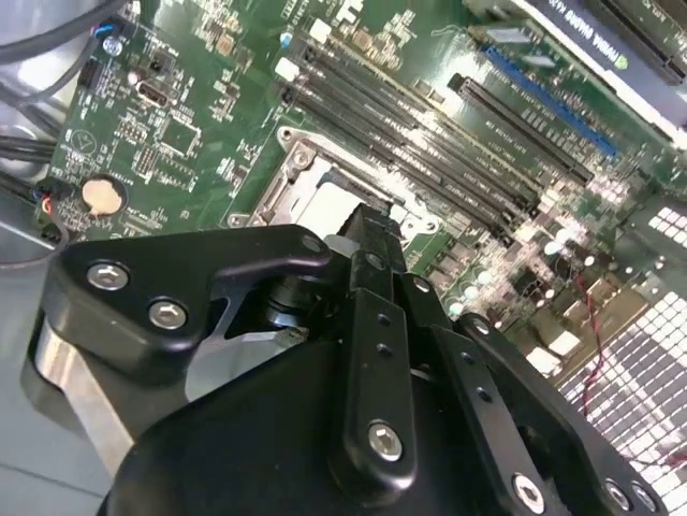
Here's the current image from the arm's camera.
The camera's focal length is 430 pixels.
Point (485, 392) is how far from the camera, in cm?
8.7 centimeters

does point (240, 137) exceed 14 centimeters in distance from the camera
Yes

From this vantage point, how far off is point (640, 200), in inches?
9.6 inches

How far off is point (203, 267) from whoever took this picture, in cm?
8.7 centimeters

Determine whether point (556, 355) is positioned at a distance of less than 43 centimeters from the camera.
Yes

